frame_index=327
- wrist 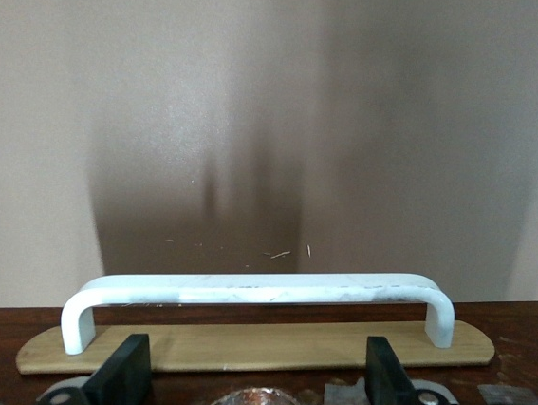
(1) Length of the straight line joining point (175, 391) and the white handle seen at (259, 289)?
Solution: Estimated: 5.3cm.
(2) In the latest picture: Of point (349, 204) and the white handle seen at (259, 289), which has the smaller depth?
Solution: The white handle seen at (259, 289), I think.
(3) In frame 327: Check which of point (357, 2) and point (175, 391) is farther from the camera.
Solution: Point (357, 2) is the more distant one.
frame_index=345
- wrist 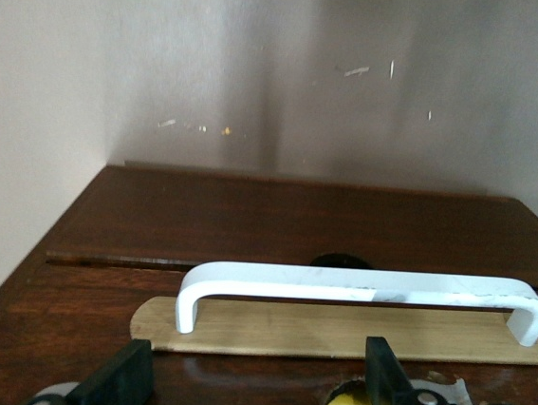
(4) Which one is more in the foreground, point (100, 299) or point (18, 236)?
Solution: Going with point (100, 299).
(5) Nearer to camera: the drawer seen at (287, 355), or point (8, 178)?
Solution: The drawer seen at (287, 355) is closer to the camera.
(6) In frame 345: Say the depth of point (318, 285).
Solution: Maybe 14.8cm.
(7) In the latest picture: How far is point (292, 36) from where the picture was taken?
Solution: That's 24.3cm.
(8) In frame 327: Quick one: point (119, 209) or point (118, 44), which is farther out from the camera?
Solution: I think point (119, 209).
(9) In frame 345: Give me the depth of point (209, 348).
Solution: Close to 15.5cm.
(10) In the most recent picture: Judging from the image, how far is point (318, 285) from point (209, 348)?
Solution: 5.3cm
